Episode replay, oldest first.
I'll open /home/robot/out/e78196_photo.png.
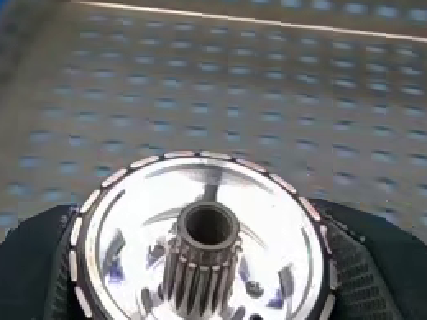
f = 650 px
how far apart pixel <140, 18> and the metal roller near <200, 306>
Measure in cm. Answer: 27.9
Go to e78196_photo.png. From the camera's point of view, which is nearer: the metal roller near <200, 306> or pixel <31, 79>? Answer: metal roller near <200, 306>
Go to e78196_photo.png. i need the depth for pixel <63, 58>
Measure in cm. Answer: 31.1
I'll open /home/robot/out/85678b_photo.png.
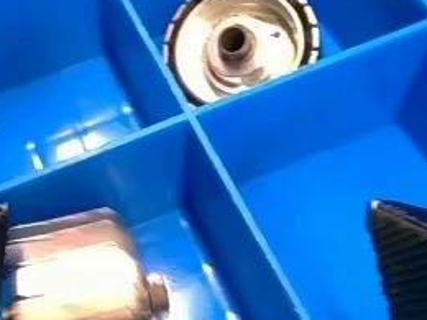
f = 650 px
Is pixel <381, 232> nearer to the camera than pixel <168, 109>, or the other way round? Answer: pixel <381, 232>
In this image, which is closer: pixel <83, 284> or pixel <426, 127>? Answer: pixel <83, 284>
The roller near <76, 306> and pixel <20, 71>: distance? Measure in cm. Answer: 7.9
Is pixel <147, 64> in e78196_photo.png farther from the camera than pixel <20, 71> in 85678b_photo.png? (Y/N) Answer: Y
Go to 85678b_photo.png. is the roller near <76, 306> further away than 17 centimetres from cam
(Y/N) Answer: N
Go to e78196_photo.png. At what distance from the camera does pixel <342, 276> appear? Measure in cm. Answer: 8.7
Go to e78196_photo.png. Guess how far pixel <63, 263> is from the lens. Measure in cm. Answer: 8.0
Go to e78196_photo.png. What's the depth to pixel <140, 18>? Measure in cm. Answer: 34.1
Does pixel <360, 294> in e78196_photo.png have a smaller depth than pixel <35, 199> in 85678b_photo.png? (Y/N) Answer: Y
